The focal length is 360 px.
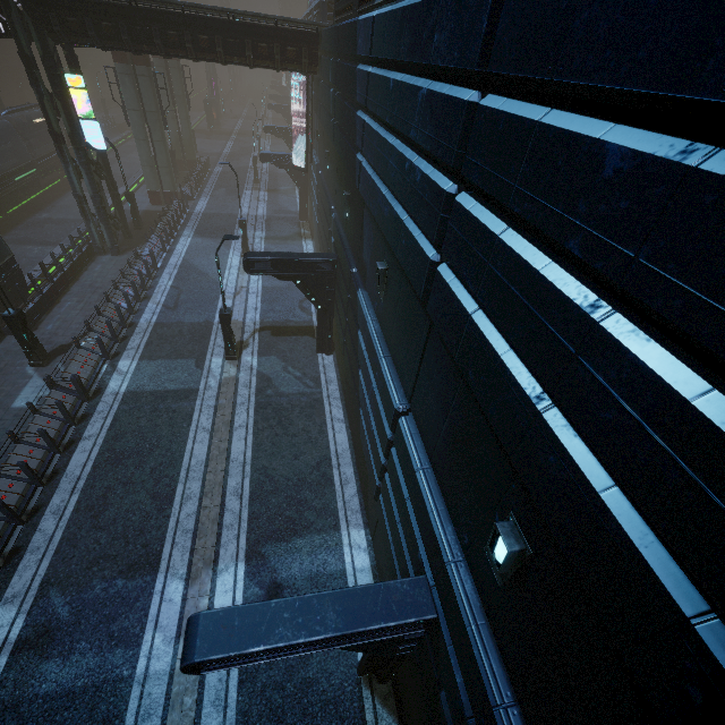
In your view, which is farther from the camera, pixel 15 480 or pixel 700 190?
pixel 15 480

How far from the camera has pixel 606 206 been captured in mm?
2361

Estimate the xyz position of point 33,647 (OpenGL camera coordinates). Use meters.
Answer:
(-7.60, -6.58, -8.37)

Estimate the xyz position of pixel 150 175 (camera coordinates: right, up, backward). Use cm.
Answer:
(-1660, 1465, -2833)

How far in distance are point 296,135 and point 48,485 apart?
122 ft

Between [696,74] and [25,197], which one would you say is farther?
[25,197]

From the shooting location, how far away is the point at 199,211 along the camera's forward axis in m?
30.0

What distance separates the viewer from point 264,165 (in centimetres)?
4312

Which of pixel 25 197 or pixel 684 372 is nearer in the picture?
pixel 684 372

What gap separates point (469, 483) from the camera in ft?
15.6

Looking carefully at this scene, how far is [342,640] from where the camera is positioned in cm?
540

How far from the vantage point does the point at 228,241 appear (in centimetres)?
2606

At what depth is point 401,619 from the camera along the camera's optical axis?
5.31m

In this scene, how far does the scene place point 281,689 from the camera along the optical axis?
27.1ft

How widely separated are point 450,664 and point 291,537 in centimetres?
676

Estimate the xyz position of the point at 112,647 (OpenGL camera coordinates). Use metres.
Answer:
(-5.87, -6.69, -8.52)

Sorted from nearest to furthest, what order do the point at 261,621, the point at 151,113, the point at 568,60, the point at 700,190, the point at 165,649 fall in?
the point at 700,190 < the point at 568,60 < the point at 261,621 < the point at 165,649 < the point at 151,113

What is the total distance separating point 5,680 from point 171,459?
5905 millimetres

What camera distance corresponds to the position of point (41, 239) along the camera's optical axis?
84.3 feet

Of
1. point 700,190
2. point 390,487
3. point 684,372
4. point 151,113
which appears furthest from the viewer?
point 151,113

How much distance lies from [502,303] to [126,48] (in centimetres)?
2312

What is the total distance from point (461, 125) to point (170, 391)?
47.1ft

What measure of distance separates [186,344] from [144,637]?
11528mm
